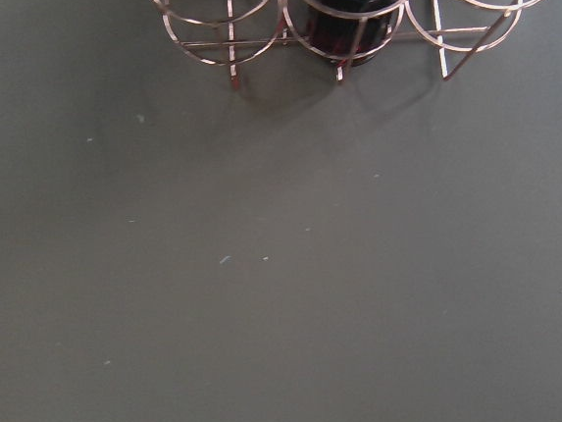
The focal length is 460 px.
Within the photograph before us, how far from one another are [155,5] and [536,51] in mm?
328

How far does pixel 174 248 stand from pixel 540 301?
30.1 cm

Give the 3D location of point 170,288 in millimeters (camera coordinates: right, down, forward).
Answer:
(-90, 62, 370)

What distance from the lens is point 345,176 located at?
0.378 metres

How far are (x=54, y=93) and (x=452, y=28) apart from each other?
13.44 inches

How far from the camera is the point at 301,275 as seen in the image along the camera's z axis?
0.371 metres

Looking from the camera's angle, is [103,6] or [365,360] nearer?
[365,360]

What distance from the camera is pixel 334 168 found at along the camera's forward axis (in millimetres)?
378

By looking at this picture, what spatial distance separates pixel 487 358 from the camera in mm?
365

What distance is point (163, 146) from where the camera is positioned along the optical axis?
0.380m

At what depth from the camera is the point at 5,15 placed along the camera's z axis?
1.277ft

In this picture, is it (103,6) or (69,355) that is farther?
(103,6)

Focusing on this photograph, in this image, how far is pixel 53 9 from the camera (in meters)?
0.390

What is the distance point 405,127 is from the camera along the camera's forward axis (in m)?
0.381

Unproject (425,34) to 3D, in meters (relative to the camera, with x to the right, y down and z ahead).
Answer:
(0.118, -0.144, 0.372)

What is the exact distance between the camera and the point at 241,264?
0.371 m

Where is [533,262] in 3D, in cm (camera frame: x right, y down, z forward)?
(20.6, 4.2, 37.2)

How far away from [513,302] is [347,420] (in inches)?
6.45

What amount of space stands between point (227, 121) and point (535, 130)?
0.258 m

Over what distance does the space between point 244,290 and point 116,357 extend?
0.115 m
